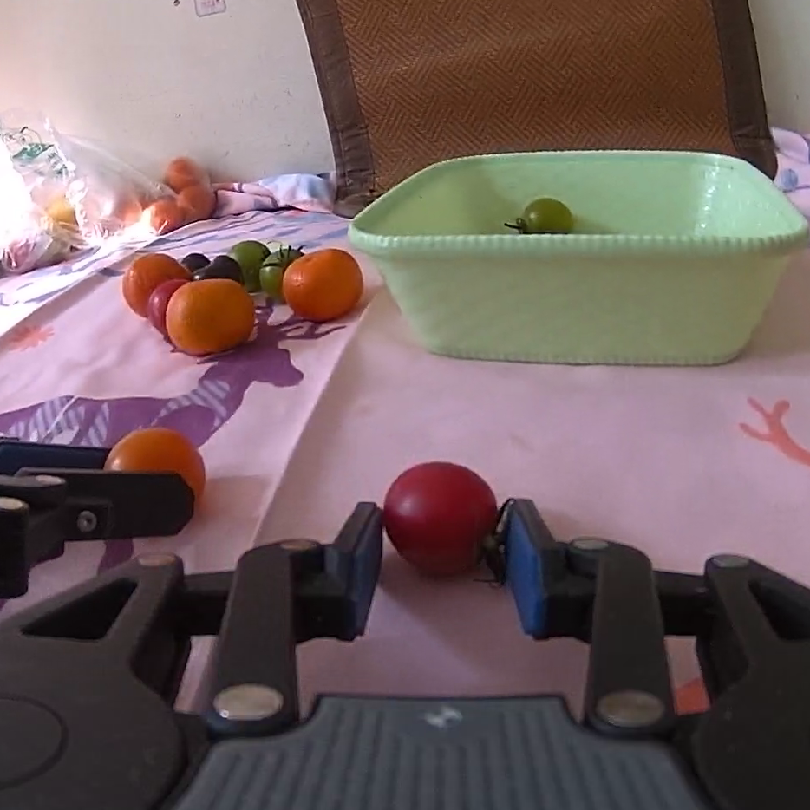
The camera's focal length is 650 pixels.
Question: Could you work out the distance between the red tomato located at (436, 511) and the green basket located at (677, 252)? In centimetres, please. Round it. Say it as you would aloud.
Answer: eleven centimetres

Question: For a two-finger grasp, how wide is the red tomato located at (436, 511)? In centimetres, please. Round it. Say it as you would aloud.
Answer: two centimetres

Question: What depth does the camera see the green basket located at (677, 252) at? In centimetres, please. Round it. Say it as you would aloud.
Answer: eighteen centimetres

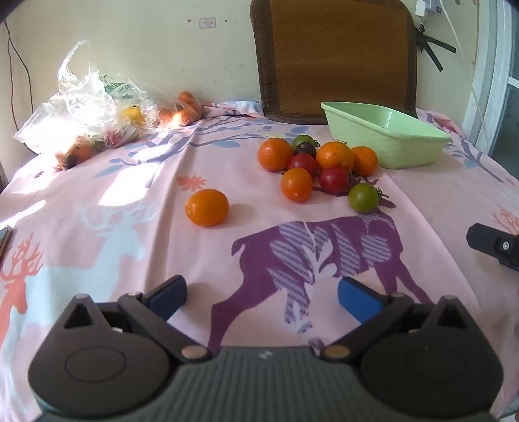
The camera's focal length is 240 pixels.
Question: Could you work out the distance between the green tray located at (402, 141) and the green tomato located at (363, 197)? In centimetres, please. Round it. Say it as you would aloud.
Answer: eleven centimetres

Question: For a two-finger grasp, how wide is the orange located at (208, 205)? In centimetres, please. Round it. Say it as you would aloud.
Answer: three centimetres

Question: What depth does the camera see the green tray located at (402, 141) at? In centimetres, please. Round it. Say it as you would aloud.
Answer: twenty-three centimetres

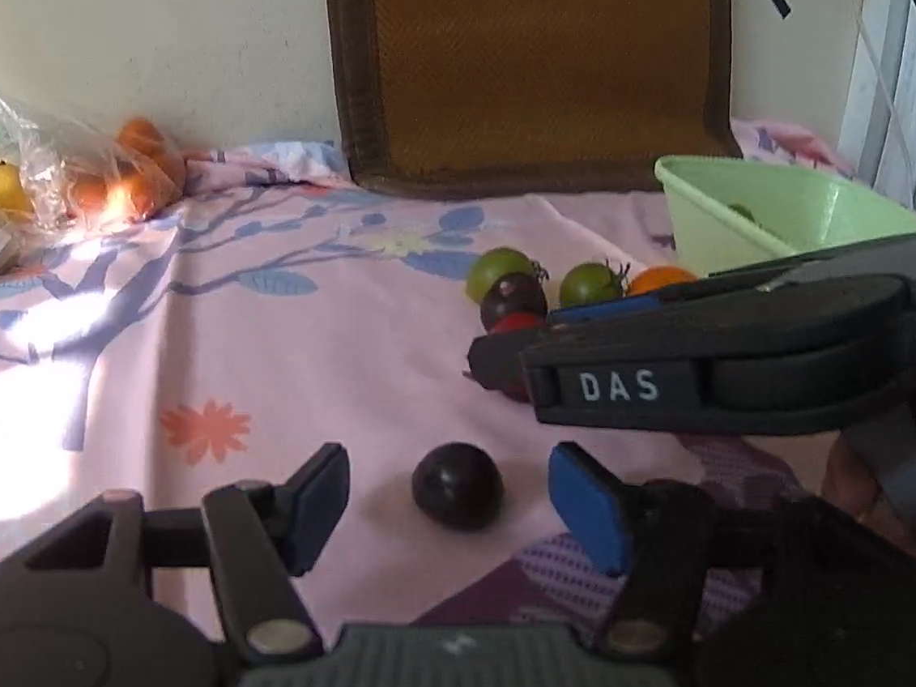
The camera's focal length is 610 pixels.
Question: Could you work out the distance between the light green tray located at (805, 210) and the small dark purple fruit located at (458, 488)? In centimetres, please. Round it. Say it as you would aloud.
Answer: thirty-three centimetres

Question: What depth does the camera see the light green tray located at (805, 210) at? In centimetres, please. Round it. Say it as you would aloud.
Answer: thirty-five centimetres

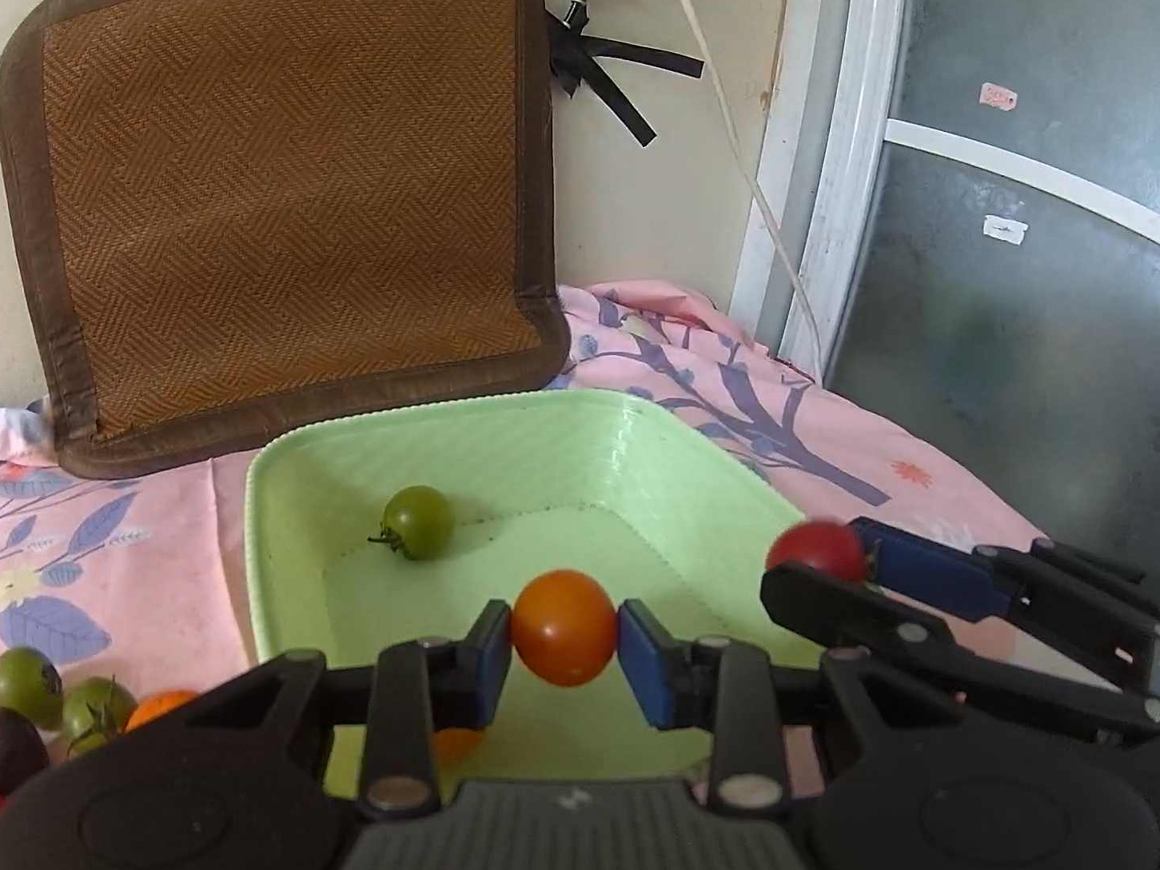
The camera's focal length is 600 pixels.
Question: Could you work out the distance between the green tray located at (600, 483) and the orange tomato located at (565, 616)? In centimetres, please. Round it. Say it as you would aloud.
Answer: thirteen centimetres

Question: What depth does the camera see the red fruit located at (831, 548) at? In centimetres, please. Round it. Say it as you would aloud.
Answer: fifteen centimetres

